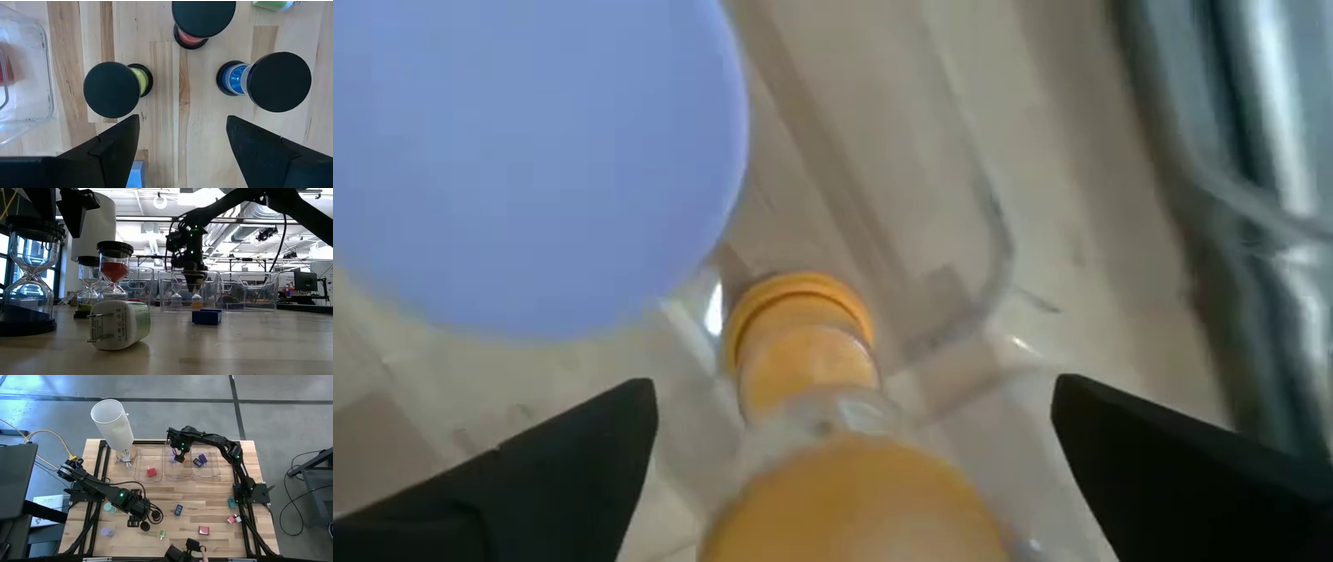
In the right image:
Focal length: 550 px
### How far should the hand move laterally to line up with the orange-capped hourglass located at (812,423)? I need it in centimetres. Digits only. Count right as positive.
-1.1

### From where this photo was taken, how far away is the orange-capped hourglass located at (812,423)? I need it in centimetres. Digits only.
7.9

